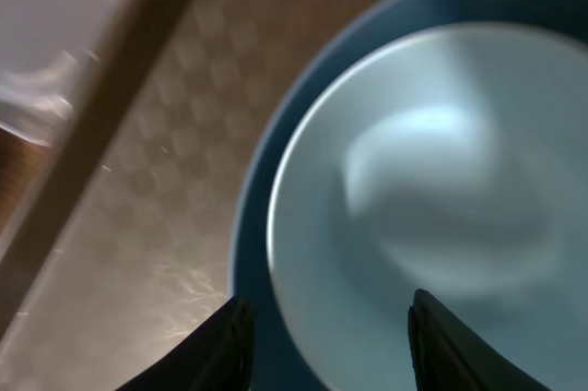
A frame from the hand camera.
Input: I need to line up with the light-blue bowl at pixel (458, 185). How far sideways? Answer in a sentence.
Output: The off-center distance of the light-blue bowl at pixel (458, 185) from the gripper centerline is 55 mm right.
Input: On the wrist camera, does the arm need to shift up or down to be pointed dead at the light-blue bowl at pixel (458, 185)? Answer in a sentence.
Output: As shown by the wrist cam, the gripper reaches the light-blue bowl at pixel (458, 185) in aim by moving up.
